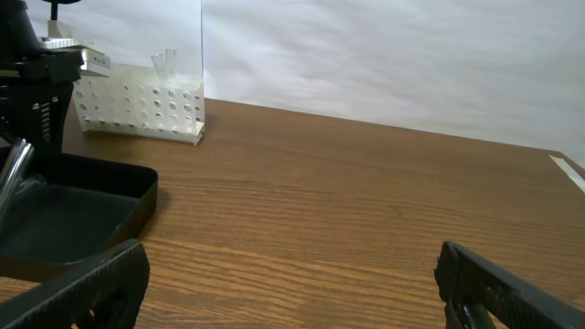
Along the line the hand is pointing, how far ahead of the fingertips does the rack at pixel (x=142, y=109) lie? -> approximately 14.0 inches
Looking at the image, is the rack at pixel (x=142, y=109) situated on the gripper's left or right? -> left
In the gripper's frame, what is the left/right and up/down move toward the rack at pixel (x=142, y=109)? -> left: 9.0 inches; down: 2.4 inches
